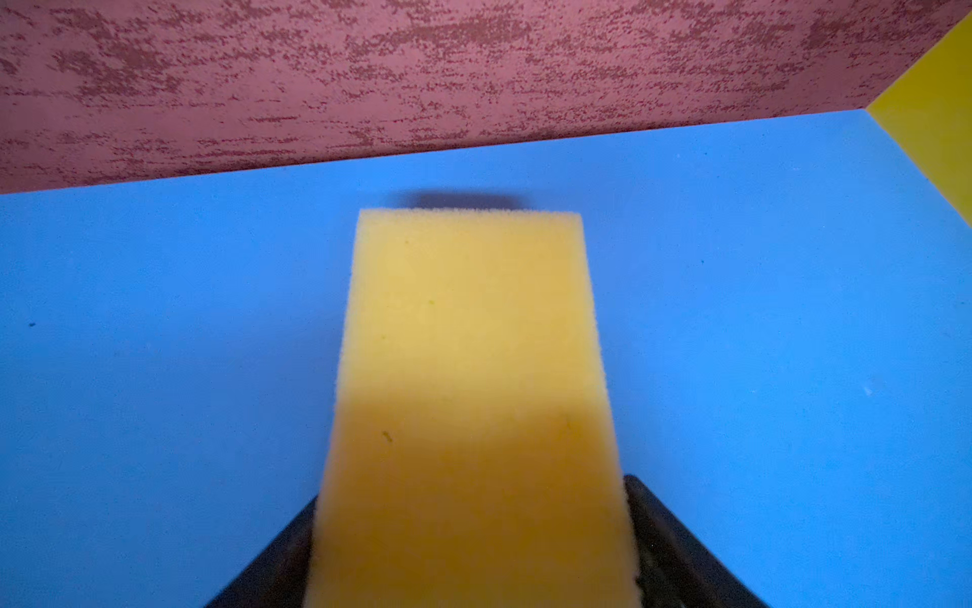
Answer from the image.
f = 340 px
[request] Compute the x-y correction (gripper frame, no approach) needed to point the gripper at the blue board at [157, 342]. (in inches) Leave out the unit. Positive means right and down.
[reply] -4.4, -0.9
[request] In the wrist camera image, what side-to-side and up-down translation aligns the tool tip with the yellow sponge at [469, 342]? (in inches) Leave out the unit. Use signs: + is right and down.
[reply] -0.1, -1.5
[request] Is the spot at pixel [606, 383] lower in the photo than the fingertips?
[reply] no
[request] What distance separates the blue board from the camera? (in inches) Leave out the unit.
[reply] 4.6
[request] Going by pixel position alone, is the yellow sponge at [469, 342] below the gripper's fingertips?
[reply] no
